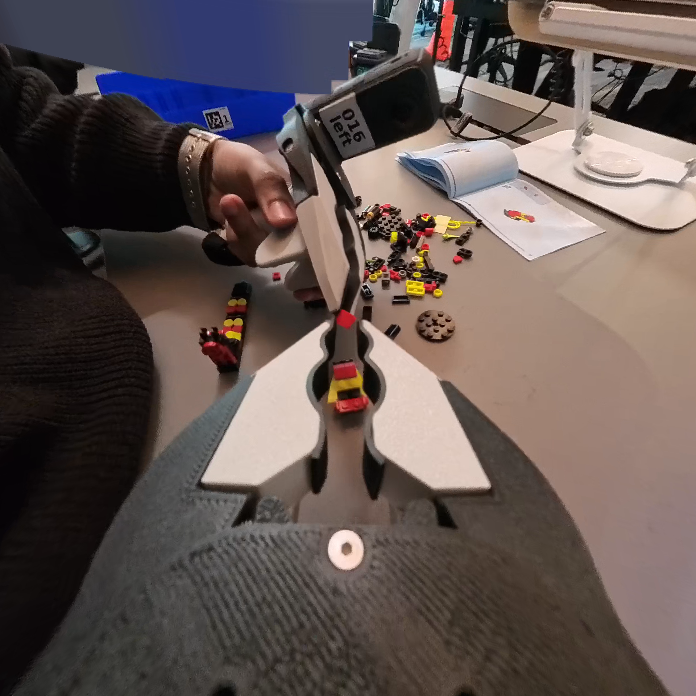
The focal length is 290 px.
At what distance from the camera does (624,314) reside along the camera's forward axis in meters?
0.245

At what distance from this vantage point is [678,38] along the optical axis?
0.739 feet

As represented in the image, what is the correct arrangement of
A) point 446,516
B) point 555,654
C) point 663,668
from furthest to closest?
point 663,668
point 446,516
point 555,654

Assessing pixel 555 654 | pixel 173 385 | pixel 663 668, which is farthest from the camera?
pixel 173 385

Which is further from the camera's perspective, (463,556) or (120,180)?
(120,180)

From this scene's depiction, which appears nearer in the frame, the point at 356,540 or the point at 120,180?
the point at 356,540

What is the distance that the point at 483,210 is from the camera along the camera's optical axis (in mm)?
341

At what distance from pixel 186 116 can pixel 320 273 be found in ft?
1.651

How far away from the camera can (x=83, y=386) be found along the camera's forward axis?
0.193 m

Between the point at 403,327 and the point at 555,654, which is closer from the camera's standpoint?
the point at 555,654

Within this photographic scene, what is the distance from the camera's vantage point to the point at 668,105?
1.324 meters

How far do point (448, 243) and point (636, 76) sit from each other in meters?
1.977

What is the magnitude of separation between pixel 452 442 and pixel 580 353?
0.715 feet

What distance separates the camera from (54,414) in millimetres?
177

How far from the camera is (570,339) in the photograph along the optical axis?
0.235 metres

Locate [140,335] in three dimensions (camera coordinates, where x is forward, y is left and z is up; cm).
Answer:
(22.1, 15.8, 1.0)

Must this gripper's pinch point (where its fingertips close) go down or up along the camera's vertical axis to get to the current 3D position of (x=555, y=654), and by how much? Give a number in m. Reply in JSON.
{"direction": "down", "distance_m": 0.056}

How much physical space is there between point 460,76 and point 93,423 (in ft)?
2.913

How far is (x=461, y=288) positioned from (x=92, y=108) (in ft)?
1.092

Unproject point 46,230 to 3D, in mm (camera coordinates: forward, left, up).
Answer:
(238, 245, 96)

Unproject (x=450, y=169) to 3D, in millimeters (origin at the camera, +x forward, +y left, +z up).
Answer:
(350, -123, 214)

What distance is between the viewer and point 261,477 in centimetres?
6.5

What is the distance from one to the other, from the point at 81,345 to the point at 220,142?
178mm

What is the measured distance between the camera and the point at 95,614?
0.046 m

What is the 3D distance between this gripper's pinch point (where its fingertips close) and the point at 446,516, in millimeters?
107

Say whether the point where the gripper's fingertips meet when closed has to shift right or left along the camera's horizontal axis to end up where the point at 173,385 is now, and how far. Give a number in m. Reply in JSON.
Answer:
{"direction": "left", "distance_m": 0.136}

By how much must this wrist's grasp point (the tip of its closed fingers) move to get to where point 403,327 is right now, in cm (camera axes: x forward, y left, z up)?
(9.8, -4.8, 0.3)
